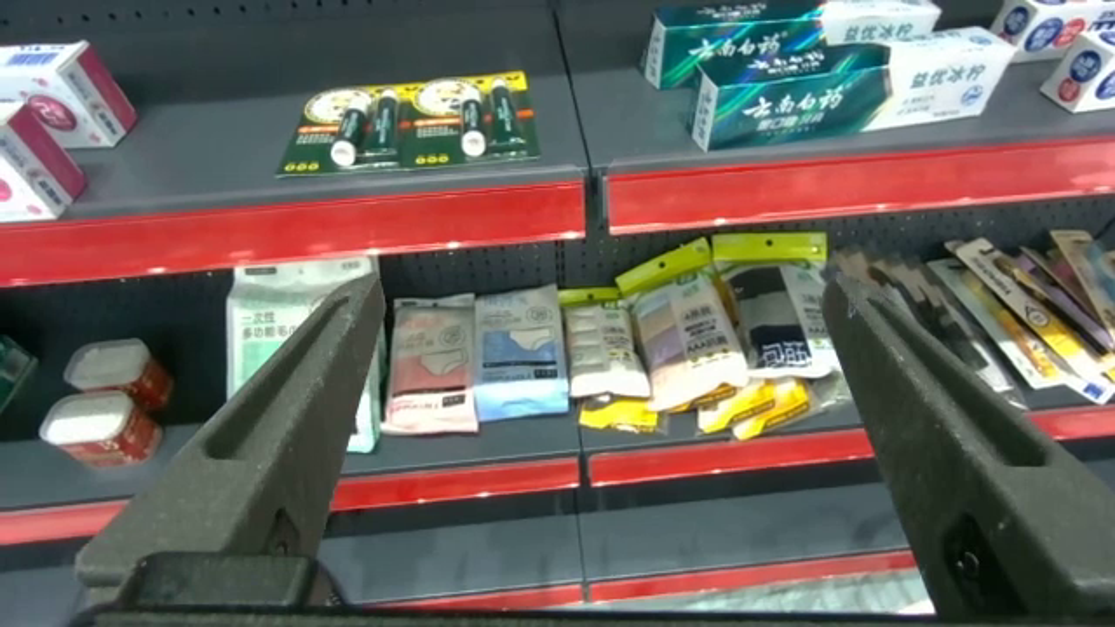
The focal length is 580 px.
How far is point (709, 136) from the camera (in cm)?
38.3
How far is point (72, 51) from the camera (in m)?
0.401
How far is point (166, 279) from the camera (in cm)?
80.0
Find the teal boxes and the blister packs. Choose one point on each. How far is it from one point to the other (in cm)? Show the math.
Teal boxes: pixel (802, 70), depth ≈ 37.6 cm
Blister packs: pixel (410, 121), depth ≈ 43.5 cm
Offset across the image ≈ 27.0 cm
Depth offset = 43.5 − 37.6 = 5.9 cm
Total distance = √(offset across the image² + depth offset²) = √(27.0² + 5.9²) = 27.6 cm
